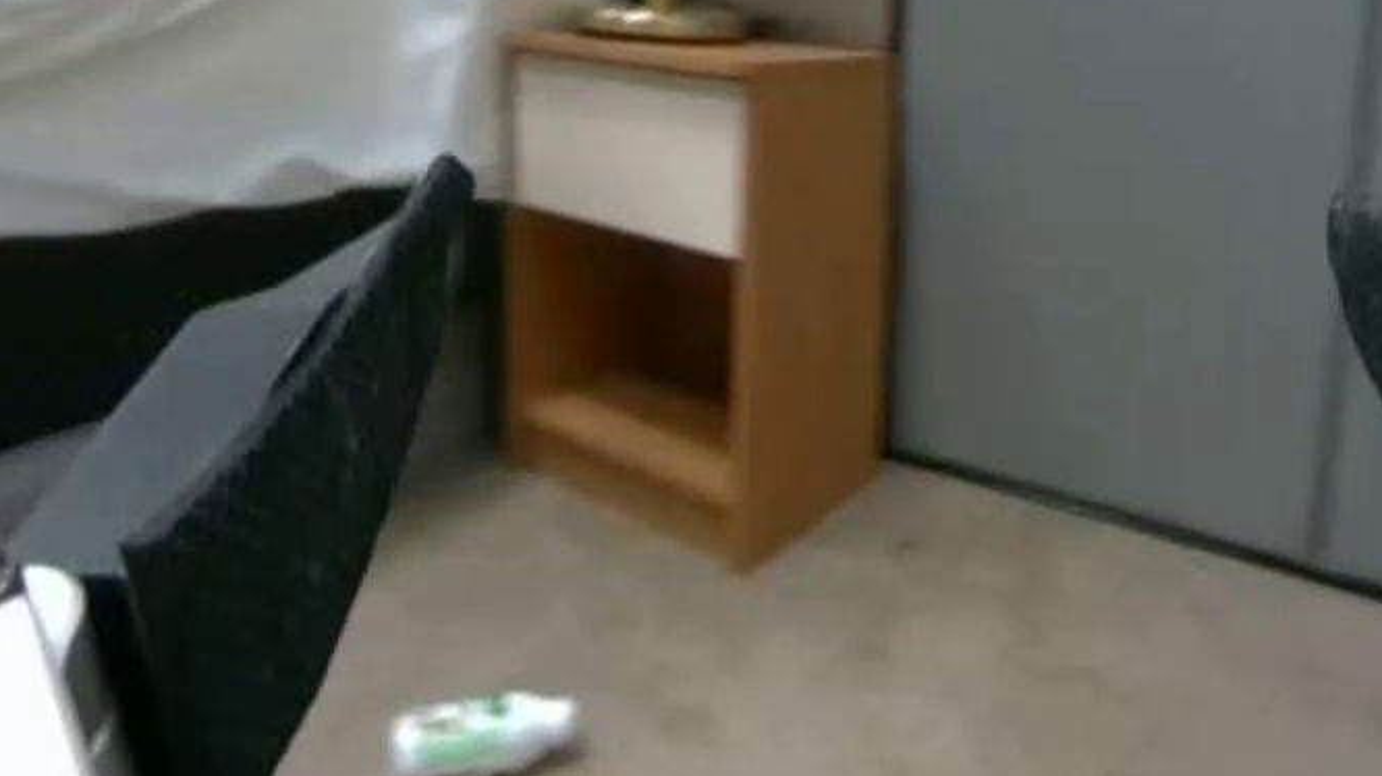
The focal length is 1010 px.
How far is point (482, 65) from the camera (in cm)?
117.9
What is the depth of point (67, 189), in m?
0.820
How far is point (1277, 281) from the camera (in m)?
1.135
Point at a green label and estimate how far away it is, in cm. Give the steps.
Position in the image: (482, 739)
Edge pixels: (414, 738), (502, 727)
Apparent span = √((502 - 414)² + (738 - 727)²) = 89 px
Actual span ≈ 6.5 cm
Depth = focal length × actual span / apparent span = 1010 × 6.5 / 89 = 73.8 cm
